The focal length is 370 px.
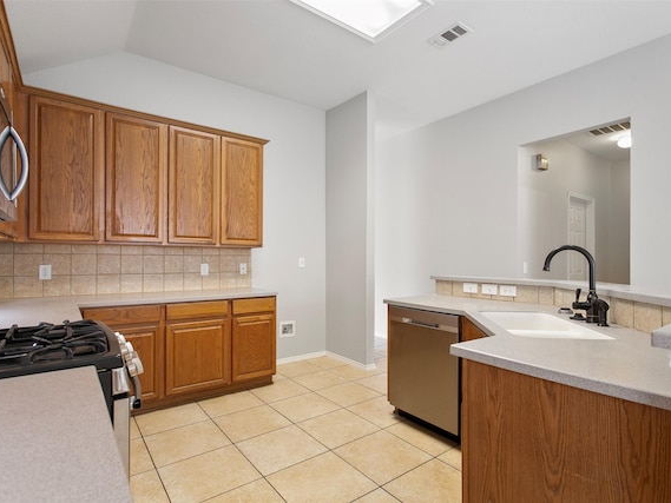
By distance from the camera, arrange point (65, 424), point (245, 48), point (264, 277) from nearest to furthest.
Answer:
point (65, 424) → point (245, 48) → point (264, 277)

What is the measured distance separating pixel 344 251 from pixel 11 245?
111 inches

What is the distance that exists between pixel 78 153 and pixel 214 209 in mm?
1035

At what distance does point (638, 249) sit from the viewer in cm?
297

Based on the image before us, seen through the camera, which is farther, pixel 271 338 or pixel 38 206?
pixel 271 338

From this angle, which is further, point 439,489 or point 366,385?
point 366,385

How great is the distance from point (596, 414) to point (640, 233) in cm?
278

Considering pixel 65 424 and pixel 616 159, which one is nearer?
pixel 65 424

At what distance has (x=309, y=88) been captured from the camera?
12.8 feet

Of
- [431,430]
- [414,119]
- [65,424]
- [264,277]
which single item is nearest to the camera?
[65,424]

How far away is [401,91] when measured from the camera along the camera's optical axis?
12.9 ft

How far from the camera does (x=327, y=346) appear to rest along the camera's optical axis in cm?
438

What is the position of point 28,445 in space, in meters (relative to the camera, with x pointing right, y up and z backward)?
(-0.48, -0.30, -0.59)

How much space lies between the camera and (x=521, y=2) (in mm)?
2528

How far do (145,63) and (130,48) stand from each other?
0.17 meters

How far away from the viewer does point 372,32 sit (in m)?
2.94

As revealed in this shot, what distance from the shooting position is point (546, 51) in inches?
122

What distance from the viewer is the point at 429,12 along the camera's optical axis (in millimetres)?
2625

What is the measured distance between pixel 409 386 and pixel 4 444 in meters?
2.31

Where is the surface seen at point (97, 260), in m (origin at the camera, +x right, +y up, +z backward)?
(-1.93, -0.08, -3.06)

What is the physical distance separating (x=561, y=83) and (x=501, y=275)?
1978mm

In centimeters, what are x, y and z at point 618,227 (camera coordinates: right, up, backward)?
(462, 38, -594)

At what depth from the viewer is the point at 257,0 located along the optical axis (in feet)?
8.29
